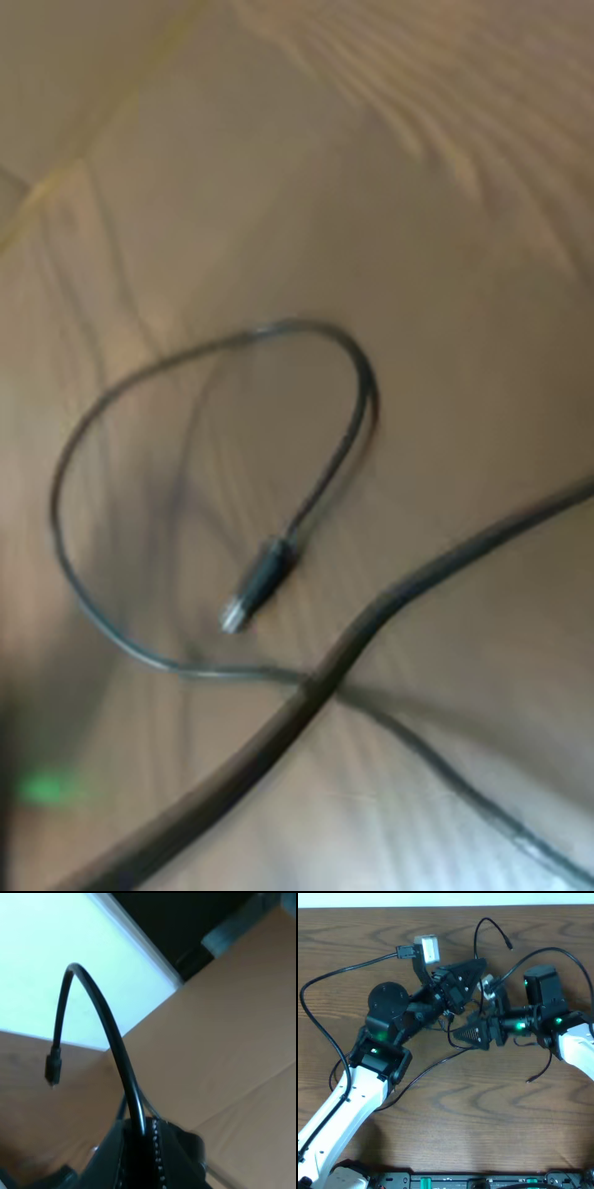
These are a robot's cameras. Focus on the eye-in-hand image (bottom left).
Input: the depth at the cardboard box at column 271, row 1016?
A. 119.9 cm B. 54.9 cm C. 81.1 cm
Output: C
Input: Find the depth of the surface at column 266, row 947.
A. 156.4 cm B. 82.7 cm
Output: B
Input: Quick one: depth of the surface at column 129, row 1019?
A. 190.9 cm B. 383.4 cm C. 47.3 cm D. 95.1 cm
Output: D
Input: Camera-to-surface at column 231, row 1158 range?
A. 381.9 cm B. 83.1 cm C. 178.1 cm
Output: B
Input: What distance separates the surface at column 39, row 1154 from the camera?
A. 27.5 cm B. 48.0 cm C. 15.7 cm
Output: B
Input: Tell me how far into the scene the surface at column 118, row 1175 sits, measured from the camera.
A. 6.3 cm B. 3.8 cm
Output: A
